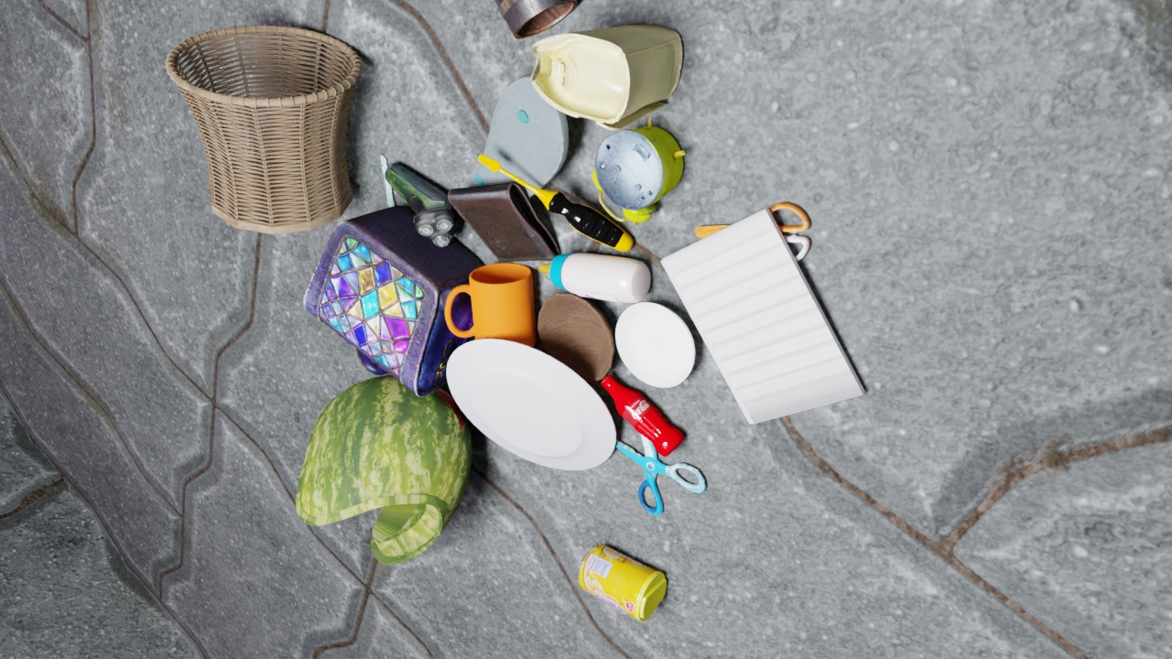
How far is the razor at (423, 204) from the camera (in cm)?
109.0
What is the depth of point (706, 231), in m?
0.85
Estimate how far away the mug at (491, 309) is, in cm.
105.1
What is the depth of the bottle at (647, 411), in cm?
101.2
